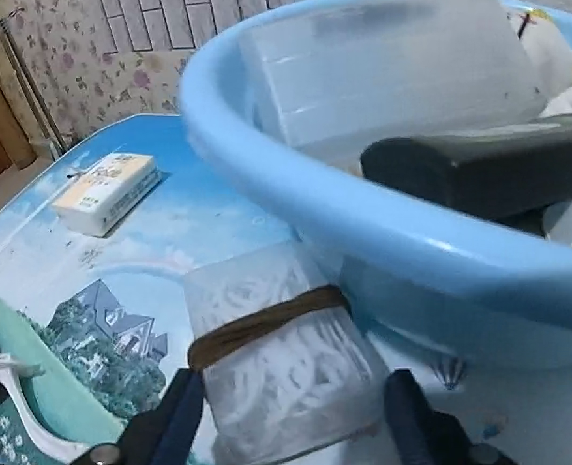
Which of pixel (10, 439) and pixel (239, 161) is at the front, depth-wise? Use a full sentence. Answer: Of the two, pixel (10, 439) and pixel (239, 161), the one nearest the camera is pixel (239, 161).
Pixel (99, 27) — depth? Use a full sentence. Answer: The distance between the lens and pixel (99, 27) is 37.1 inches.
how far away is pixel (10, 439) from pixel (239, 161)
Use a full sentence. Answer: The distance separating pixel (239, 161) and pixel (10, 439) is roughly 6.6 inches.
